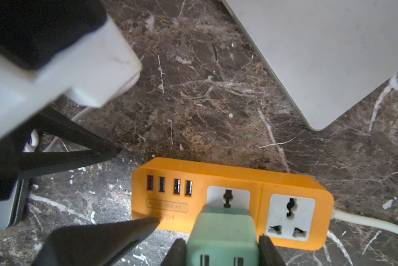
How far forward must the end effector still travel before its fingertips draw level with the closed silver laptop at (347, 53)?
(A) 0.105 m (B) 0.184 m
A

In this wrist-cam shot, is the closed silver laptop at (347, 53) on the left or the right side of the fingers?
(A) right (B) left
A

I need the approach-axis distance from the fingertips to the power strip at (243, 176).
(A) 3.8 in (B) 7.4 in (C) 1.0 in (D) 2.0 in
D

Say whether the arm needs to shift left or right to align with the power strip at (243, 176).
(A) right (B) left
A

